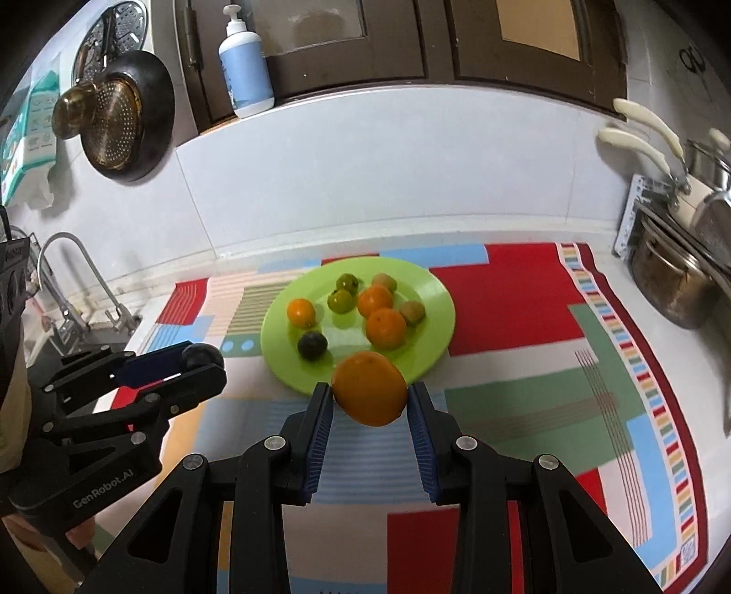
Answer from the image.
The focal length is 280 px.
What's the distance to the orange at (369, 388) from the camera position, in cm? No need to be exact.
11 centimetres.
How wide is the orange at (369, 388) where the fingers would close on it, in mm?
35 millimetres wide.
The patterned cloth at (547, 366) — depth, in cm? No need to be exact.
Maybe 25 centimetres.
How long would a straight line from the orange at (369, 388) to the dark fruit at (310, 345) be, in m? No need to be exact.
Looks like 0.17 metres.
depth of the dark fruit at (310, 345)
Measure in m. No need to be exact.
Its depth is about 0.27 metres.
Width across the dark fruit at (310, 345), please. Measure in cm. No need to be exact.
Maybe 3 centimetres.
